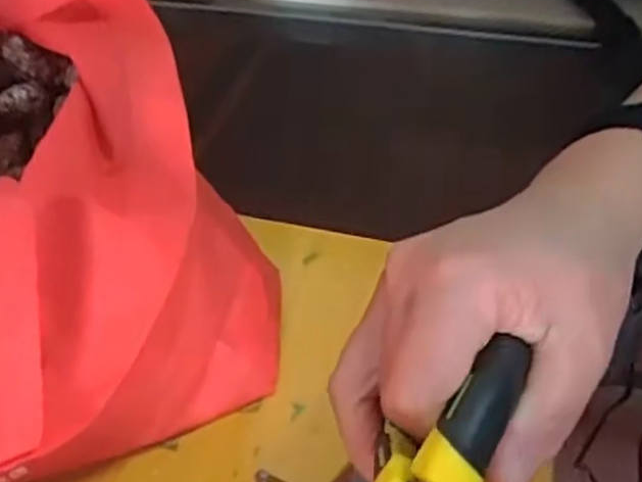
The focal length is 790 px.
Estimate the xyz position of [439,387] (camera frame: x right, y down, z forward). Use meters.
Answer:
(0.032, 0.040, 0.220)

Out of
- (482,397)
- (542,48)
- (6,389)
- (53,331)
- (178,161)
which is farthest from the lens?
(542,48)

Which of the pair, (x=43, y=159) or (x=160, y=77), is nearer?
(x=43, y=159)

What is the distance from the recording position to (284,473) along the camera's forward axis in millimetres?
419

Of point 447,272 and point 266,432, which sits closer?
point 447,272

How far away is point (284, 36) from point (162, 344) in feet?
1.25

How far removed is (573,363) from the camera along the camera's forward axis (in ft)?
0.77

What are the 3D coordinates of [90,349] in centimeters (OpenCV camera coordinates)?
(-10.0, 4.7, 34.1)

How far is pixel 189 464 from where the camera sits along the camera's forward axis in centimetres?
42.4

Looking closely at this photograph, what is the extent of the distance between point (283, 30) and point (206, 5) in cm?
7.3

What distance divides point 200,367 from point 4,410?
0.497 feet

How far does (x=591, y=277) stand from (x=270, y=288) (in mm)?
250

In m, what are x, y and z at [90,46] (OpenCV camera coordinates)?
(-0.131, -0.110, 0.439)

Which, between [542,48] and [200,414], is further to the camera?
[542,48]

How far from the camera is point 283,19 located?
27.34 inches

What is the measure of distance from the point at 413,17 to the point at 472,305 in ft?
1.66

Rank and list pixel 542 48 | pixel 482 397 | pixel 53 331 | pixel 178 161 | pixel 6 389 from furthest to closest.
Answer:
pixel 542 48
pixel 178 161
pixel 53 331
pixel 6 389
pixel 482 397

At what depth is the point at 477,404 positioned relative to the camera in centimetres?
21.7

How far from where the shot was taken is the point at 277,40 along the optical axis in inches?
28.96

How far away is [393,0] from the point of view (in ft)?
2.26

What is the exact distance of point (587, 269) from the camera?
0.24 metres

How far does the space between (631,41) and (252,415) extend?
46.2 cm

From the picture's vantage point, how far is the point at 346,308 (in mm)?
540
